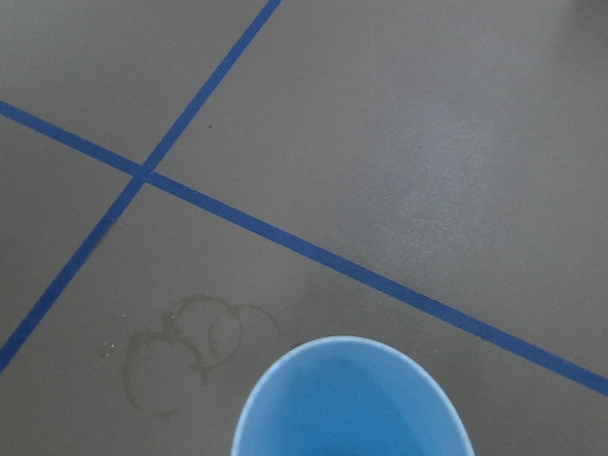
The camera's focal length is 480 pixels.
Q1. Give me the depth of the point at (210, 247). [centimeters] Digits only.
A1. 31.8

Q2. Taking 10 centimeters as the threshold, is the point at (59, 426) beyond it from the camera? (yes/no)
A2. Yes.

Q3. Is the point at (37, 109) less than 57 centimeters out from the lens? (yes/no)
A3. Yes.

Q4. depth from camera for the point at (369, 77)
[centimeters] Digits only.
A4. 37.9

